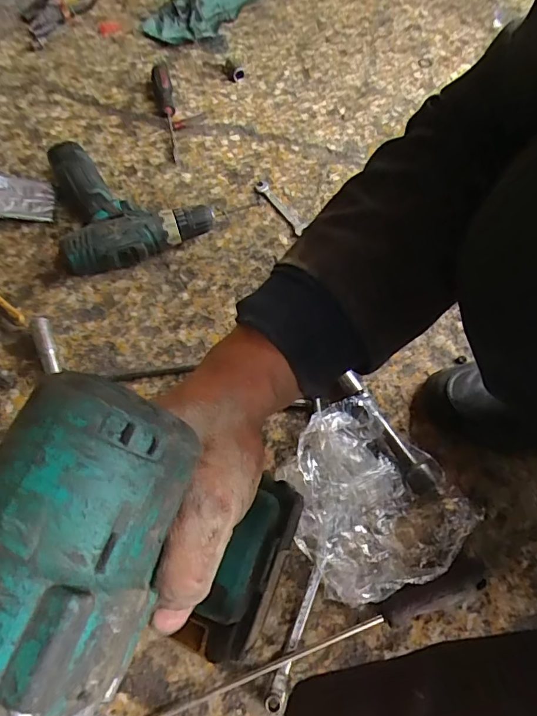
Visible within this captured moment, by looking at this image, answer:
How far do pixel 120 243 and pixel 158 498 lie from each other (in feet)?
1.580

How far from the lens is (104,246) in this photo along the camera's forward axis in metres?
0.545

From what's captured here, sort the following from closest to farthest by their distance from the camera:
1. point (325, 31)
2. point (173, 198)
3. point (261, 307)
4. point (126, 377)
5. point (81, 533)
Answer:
point (81, 533)
point (261, 307)
point (126, 377)
point (173, 198)
point (325, 31)

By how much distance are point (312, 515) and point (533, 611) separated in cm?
22.9

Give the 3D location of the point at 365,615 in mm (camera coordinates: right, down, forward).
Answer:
(91, 242, 419)

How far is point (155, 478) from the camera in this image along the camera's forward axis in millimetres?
127

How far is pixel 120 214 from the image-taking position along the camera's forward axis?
0.561 meters

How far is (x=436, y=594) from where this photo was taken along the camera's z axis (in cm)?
40.7

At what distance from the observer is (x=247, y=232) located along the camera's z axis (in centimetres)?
62.7

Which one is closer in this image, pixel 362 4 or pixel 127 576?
pixel 127 576

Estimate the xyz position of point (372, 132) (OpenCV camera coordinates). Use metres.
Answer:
(0.173, -0.375, 0.744)

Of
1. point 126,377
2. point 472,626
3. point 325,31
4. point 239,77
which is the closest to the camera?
point 472,626

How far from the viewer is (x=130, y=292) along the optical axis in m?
0.571

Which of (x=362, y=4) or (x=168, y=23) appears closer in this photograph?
(x=168, y=23)

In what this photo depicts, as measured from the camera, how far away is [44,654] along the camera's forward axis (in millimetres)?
103

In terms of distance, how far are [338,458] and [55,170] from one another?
53.2cm

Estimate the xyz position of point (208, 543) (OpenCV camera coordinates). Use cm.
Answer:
(-2.2, 6.9, 16.6)

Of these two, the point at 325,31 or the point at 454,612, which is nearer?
the point at 454,612

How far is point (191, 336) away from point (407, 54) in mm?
740

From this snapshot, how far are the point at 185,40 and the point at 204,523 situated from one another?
94.3cm

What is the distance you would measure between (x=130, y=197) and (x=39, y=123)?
217 millimetres

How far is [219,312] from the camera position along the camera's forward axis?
1.847 feet

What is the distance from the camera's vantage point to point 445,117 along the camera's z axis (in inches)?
9.76
